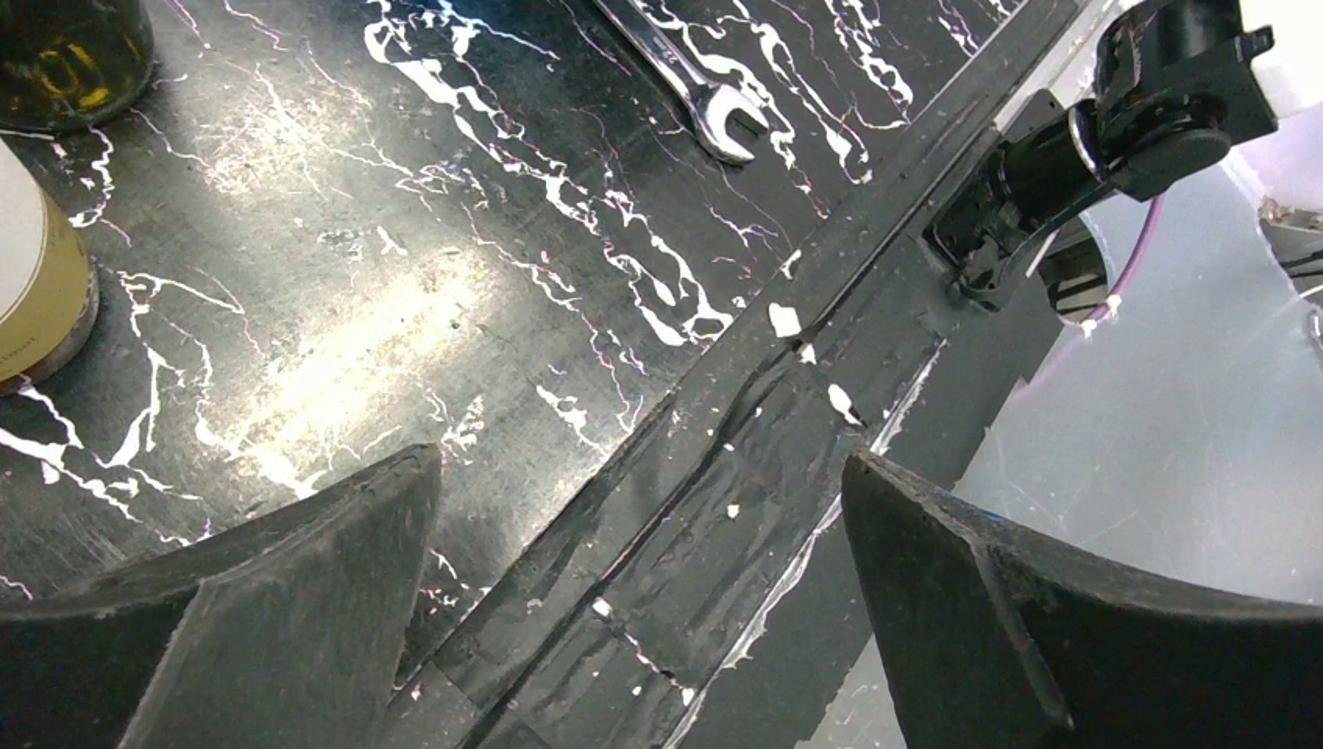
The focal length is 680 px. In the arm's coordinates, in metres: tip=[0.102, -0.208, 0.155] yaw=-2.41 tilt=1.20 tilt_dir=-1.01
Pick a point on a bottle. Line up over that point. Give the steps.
Bottle: at (47, 273)
Going straight down, the gripper lands at: (499, 513)
Error right in the picture: about -0.145 m
Error up in the picture: about 0.057 m
Picture right, in the arm's axes = (cos(yaw), sin(yaw)) = (cos(-2.41), sin(-2.41)) = (-0.744, -0.668)
Picture up, in the arm's axes = (-sin(yaw), cos(yaw)) = (0.668, -0.744)
Move = error right * picture right + error up * picture up = -0.145 * (-0.744, -0.668) + 0.057 * (0.668, -0.744) = (0.146, 0.054) m
Goal = tip + move = (0.102, -0.208) + (0.146, 0.054) = (0.248, -0.154) m
Length of the move = sqrt(0.146^2 + 0.054^2) = 0.156 m
Lined up before the move (within 0.02 m)? 0.156 >= 0.02, so no
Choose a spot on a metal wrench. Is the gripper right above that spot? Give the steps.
Metal wrench: at (713, 100)
Going straight down, the gripper lands at: (499, 513)
Error right in the picture: about 0.099 m
Error up in the picture: about 0.224 m
Picture right, in the arm's axes = (cos(yaw), sin(yaw)) = (cos(-2.41), sin(-2.41)) = (-0.744, -0.668)
Picture up, in the arm's axes = (-sin(yaw), cos(yaw)) = (0.668, -0.744)
Move = error right * picture right + error up * picture up = 0.099 * (-0.744, -0.668) + 0.224 * (0.668, -0.744) = (0.076, -0.233) m
Goal = tip + move = (0.102, -0.208) + (0.076, -0.233) = (0.178, -0.441) m
Length of the move = sqrt(0.076^2 + (-0.233)^2) = 0.245 m
Lined up (within 0.02 m)? 0.245 >= 0.02, so no
